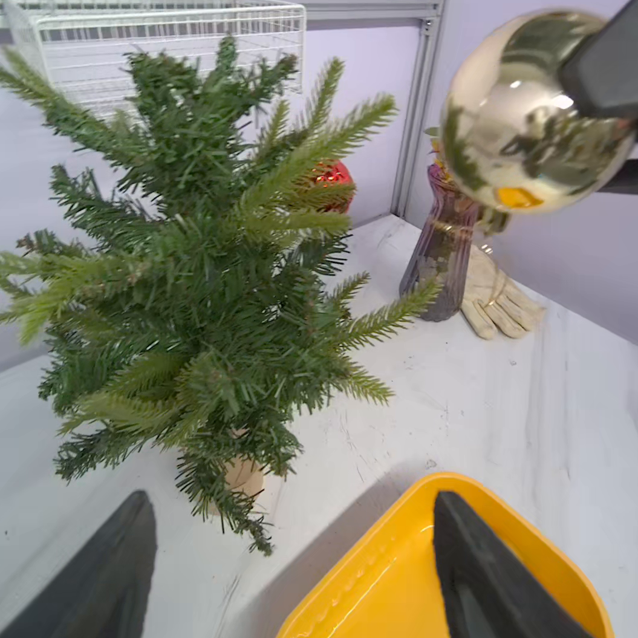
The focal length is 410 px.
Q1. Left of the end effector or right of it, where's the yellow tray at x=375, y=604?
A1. From what I can see, right.

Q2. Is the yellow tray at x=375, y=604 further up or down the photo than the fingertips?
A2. The yellow tray at x=375, y=604 is further down in the photo.

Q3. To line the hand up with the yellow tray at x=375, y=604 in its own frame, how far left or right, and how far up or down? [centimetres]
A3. Shift 6.6 cm right and 30.8 cm down.

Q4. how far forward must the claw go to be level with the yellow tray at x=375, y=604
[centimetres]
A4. Approx. 13.6 cm.

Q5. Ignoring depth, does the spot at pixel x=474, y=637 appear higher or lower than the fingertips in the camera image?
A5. In the camera image, the spot at pixel x=474, y=637 appears lower than the fingertips.

